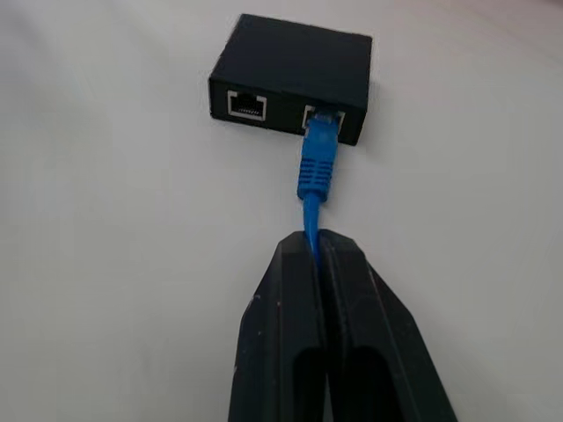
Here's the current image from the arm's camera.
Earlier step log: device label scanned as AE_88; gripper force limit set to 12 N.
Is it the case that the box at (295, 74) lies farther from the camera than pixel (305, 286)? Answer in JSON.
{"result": true}
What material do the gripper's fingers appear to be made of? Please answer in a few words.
Black plastic or rubber
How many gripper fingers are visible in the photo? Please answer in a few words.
Two fingers
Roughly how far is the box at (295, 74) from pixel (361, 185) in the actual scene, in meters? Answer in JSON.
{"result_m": 0.047}
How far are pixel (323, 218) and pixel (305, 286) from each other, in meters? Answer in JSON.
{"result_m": 0.051}
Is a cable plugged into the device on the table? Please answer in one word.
Yes
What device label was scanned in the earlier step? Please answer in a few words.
AE_88
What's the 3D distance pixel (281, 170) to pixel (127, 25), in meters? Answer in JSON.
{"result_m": 0.117}
